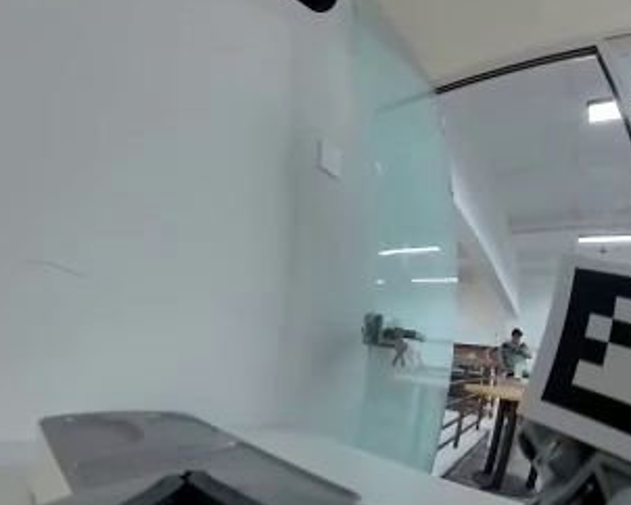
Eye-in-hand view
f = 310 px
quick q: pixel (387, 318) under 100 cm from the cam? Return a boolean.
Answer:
True
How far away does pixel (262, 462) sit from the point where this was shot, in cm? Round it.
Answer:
25 cm.
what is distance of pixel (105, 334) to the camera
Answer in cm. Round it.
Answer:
37 cm.
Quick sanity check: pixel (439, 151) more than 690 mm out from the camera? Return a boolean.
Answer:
True
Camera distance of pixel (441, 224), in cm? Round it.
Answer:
142 cm.
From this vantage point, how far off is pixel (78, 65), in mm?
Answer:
392 mm.
